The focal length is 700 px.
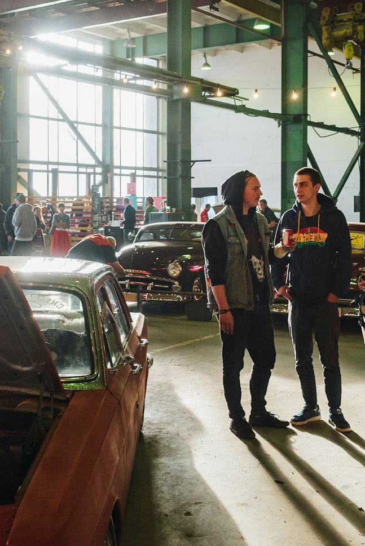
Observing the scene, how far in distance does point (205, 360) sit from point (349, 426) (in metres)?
2.76

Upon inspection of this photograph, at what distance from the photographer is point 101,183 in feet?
88.9

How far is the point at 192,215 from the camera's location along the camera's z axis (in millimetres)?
16346

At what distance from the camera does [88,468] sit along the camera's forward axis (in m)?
2.24

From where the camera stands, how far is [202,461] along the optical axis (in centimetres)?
444

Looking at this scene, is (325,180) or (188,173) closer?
(188,173)

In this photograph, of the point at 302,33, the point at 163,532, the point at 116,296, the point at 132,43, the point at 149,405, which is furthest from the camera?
the point at 132,43

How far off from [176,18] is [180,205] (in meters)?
3.87

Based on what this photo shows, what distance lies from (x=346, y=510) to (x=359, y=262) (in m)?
5.92

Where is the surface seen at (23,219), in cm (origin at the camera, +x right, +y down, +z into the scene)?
(-305, -102, 1367)

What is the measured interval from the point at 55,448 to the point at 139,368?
1.19 metres

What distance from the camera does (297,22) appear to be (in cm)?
1690

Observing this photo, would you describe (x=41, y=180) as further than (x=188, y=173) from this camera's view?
Yes

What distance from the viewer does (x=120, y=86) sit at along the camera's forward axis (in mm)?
14759

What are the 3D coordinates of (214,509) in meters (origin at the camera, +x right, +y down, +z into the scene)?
(0.17, 1.28, 3.70)

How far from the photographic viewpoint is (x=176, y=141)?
15.5 metres

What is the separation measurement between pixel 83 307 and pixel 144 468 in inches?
59.8

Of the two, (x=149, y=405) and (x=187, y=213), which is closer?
(x=149, y=405)

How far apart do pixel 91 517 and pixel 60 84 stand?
1064 inches

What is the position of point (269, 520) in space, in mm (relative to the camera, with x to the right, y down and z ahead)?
(454, 1287, 3556)

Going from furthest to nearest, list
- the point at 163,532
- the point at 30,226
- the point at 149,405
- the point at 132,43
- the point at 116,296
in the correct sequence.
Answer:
the point at 132,43 → the point at 30,226 → the point at 149,405 → the point at 116,296 → the point at 163,532

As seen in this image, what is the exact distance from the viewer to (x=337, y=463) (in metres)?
4.39

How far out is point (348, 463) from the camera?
173 inches
